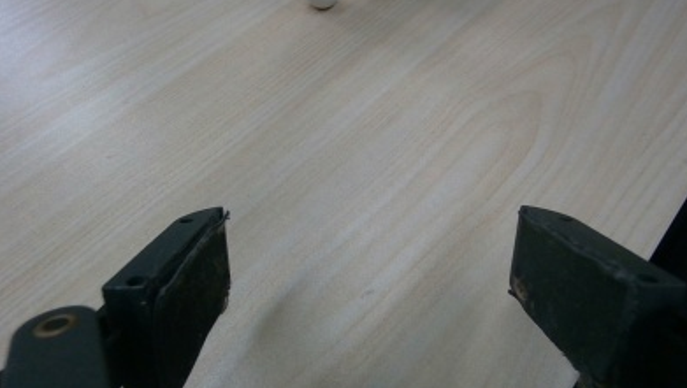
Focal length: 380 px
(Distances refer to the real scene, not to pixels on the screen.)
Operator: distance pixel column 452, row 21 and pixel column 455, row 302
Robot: 0.136 meters.
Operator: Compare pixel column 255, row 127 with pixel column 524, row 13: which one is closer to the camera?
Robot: Pixel column 255, row 127.
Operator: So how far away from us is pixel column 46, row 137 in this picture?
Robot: 0.160 meters.
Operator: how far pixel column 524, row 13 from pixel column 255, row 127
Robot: 0.140 meters.
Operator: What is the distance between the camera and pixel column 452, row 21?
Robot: 0.184 meters.
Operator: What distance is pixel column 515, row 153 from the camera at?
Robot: 0.143 meters.
